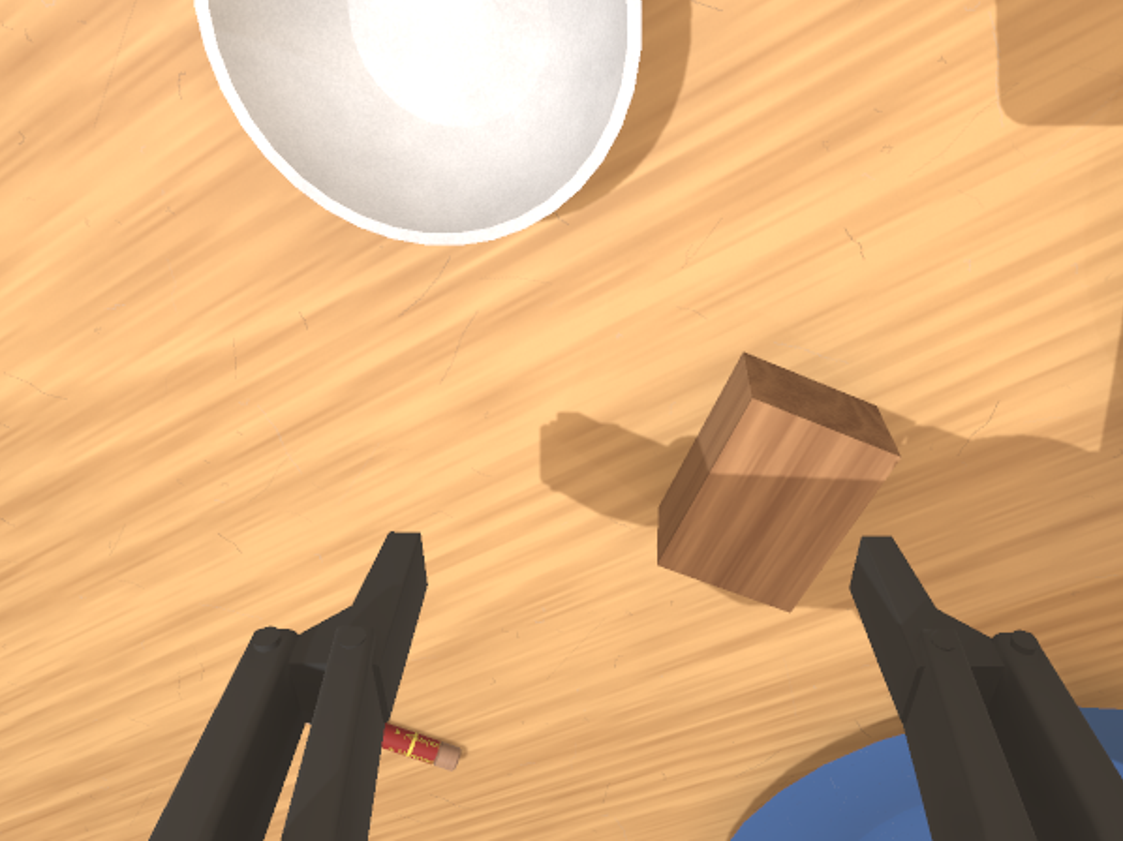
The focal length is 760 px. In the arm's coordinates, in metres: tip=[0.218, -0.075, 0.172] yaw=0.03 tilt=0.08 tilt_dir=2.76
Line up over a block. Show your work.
Block: at (772, 483)
Going straight down, the gripper lands at: (649, 398)
Offset right in the image ≈ 0.036 m
Offset up in the image ≈ -0.010 m
Image right, in the arm's axes = (cos(yaw), sin(yaw)) = (cos(0.03), sin(0.03)) = (1.000, 0.030)
Image up, in the arm's axes = (-sin(yaw), cos(yaw)) = (-0.030, 1.000)
Move = offset right · image right + offset up · image up = 0.036 · (1.000, 0.030) + (-0.010) · (-0.030, 1.000) = (0.036, -0.009) m
Goal = tip + move = (0.218, -0.075) + (0.036, -0.009) = (0.254, -0.084) m
Distance to move = √(0.036² + (-0.009)²) = 0.037 m
Already lined up (within 0.02 m)? 0.037 ≥ 0.02, so no
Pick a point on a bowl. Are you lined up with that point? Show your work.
Bowl: at (425, 72)
Going straight down, the gripper lands at: (649, 398)
Offset right in the image ≈ -0.059 m
Offset up in the image ≈ 0.093 m
Image right, in the arm's axes = (cos(yaw), sin(yaw)) = (cos(0.03), sin(0.03)) = (1.000, 0.030)
Image up, in the arm's axes = (-sin(yaw), cos(yaw)) = (-0.030, 1.000)
Move = offset right · image right + offset up · image up = -0.059 · (1.000, 0.030) + 0.093 · (-0.030, 1.000) = (-0.062, 0.091) m
Goal = tip + move = (0.218, -0.075) + (-0.062, 0.091) = (0.156, 0.016) m
Distance to move = √((-0.062)² + 0.091²) = 0.110 m
Lined up (within 0.02 m)? 0.110 ≥ 0.02, so no
